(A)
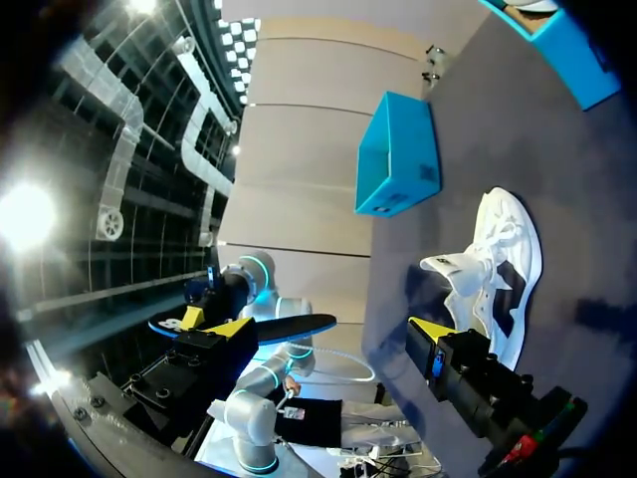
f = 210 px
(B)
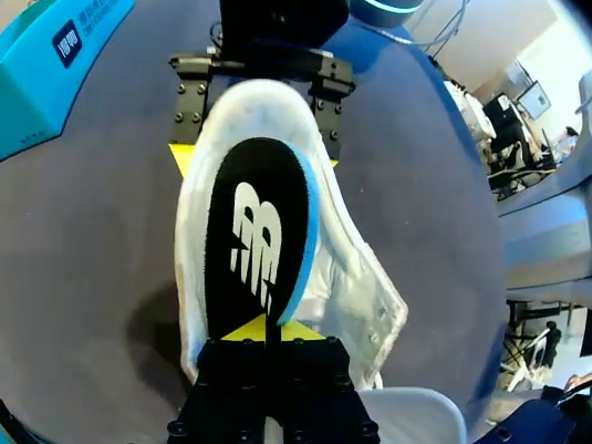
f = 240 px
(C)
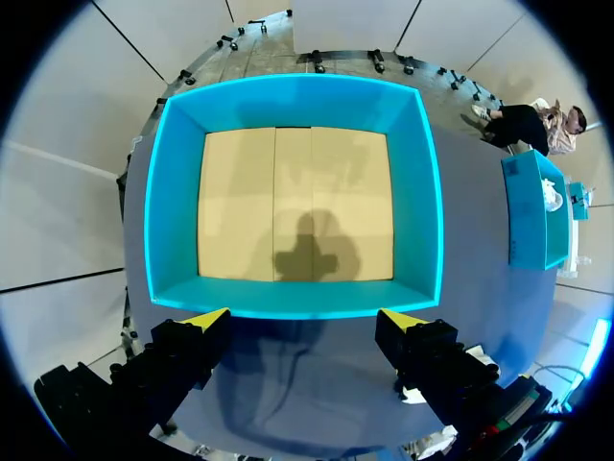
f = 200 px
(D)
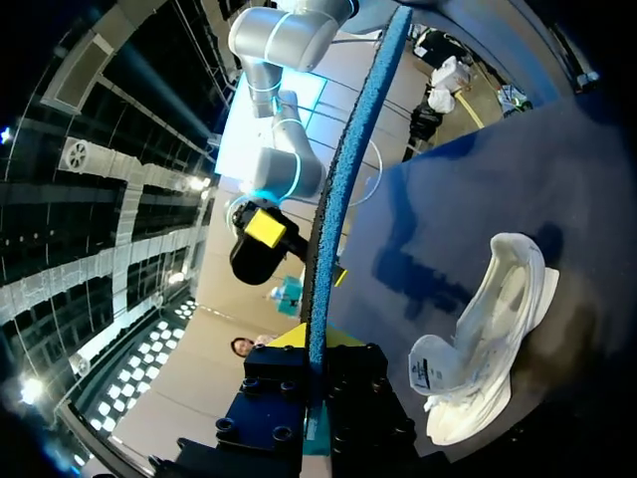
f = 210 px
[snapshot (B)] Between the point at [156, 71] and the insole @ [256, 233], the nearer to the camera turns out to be the insole @ [256, 233].
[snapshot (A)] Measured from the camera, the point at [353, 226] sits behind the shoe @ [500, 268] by 166.4 cm.
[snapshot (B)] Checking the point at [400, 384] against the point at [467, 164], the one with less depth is the point at [400, 384].
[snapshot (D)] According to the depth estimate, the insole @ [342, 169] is 6.3 cm from the camera.
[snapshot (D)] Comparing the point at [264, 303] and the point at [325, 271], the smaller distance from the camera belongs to the point at [325, 271].
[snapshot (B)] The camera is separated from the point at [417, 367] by 20.0 cm.
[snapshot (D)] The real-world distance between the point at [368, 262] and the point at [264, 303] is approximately 211.4 cm.
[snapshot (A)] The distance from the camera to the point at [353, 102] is 172.2 cm.
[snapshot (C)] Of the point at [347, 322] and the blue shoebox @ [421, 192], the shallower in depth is the blue shoebox @ [421, 192].
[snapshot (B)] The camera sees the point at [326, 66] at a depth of 13.4 cm.
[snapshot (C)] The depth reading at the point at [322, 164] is 33.9 cm.
